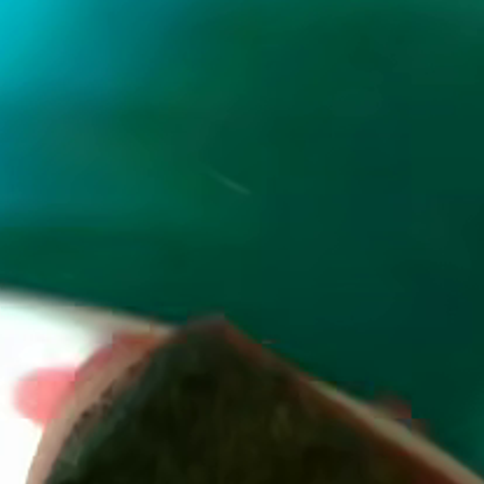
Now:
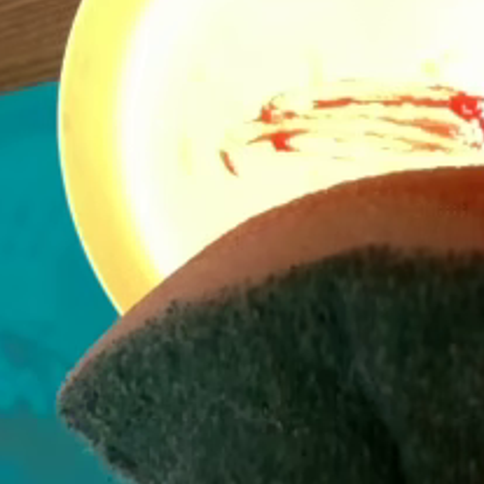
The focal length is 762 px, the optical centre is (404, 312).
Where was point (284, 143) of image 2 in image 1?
out of view
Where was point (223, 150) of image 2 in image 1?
out of view
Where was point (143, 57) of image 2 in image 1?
out of view
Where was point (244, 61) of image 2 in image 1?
out of view
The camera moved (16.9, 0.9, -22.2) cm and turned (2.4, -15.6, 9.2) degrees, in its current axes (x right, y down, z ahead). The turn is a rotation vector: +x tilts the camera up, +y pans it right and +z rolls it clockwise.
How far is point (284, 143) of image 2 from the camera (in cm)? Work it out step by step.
Same point in image 1: out of view, so can't triangulate
Estimated depth ≈ 25.5 cm
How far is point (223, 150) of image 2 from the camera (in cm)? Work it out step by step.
Same point in image 1: out of view, so can't triangulate
Estimated depth ≈ 26.2 cm
